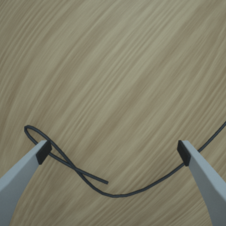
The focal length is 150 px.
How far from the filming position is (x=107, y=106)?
0.448 ft

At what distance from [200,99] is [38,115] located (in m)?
0.161

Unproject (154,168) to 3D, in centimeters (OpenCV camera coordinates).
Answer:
(4.2, 5.7, 14.6)

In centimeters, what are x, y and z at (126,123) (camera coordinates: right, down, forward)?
(1.3, 0.9, 13.9)

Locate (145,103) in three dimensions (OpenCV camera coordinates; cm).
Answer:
(2.9, -0.9, 13.5)

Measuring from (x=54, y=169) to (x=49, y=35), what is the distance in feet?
0.444

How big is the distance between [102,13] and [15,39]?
0.094 m

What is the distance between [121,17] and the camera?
0.121m

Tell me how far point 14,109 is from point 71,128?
0.222ft

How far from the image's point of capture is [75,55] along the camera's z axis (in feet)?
0.423

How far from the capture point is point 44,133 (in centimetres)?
14.1

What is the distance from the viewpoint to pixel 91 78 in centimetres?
13.2

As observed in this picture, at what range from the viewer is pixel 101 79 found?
132 millimetres

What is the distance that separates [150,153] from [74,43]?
0.126m

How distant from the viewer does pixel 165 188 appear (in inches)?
5.96

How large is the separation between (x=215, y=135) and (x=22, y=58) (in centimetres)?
21.5

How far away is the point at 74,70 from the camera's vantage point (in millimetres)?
131

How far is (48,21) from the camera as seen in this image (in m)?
0.123
